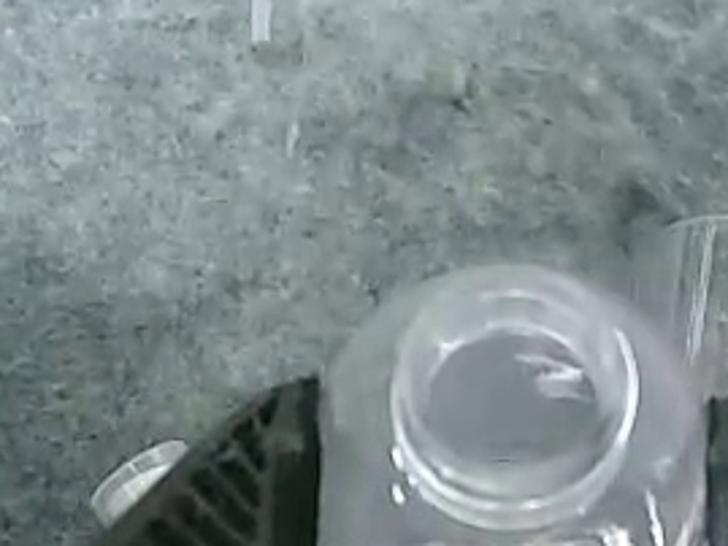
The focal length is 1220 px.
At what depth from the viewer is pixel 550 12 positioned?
263 mm

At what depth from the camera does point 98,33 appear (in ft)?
0.815

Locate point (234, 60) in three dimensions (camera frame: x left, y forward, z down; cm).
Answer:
(2.6, 24.9, -4.3)

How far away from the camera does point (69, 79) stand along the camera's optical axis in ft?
0.801

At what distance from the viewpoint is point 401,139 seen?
24.8 centimetres

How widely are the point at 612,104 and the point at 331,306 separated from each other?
0.250ft

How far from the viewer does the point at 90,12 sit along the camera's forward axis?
25.0cm

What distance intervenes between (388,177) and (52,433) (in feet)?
0.253

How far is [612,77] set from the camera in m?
0.259

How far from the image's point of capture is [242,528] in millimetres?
113

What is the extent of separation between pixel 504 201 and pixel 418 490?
0.122 meters

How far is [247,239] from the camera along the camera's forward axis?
0.236 metres

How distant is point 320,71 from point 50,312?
7.0cm

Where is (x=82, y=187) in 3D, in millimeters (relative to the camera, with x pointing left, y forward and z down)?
(51, 237, -16)

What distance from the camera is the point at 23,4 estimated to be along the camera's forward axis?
0.249 meters

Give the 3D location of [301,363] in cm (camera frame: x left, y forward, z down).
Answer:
(1.1, 22.9, 1.7)

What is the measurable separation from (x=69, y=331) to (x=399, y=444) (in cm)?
11.0
